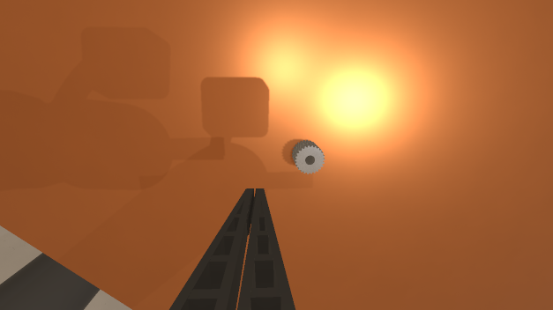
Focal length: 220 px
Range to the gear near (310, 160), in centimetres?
Looks like 17.8 cm.
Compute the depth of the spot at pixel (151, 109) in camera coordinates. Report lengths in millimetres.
Looks like 171 mm.
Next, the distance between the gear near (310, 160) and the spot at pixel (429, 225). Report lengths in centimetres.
About 14.2 cm.
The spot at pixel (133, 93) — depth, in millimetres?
Estimated at 167 mm.
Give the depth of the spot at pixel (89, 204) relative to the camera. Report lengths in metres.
Roughly 0.190 m from the viewpoint.
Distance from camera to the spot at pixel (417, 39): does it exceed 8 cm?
yep
